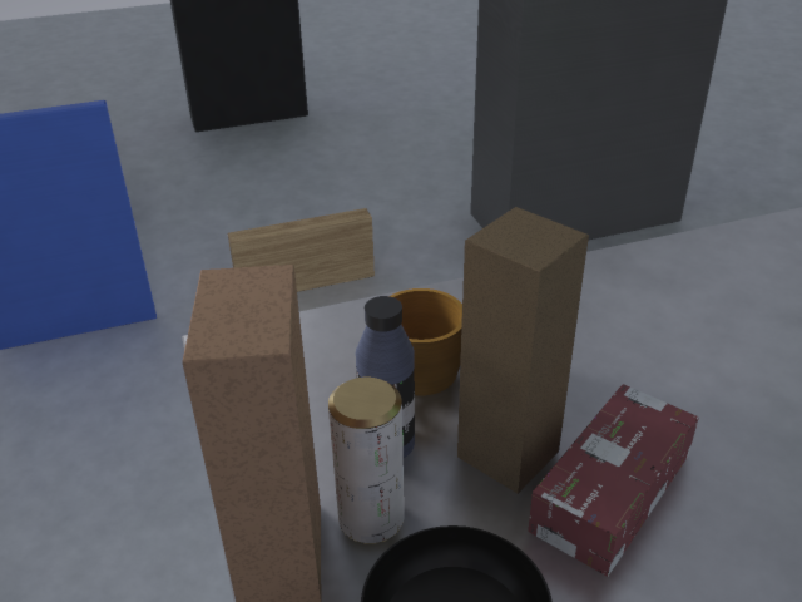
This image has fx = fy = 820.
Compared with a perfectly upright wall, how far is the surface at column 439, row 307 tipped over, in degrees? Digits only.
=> 1
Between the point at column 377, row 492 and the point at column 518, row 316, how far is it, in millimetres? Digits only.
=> 167
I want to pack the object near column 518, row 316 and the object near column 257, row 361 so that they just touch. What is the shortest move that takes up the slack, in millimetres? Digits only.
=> 127
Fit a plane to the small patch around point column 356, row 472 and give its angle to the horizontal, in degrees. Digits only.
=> 90
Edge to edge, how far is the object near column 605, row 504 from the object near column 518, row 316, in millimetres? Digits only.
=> 23
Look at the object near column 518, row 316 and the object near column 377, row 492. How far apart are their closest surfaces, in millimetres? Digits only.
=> 73
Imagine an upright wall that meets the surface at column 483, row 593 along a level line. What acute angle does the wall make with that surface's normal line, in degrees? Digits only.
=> 0
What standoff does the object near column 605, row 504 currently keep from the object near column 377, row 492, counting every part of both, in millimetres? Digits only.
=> 99
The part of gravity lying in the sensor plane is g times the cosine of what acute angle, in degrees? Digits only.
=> 36
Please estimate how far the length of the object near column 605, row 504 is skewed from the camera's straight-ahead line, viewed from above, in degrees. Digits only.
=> 39
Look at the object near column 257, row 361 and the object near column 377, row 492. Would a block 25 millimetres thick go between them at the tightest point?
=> No.
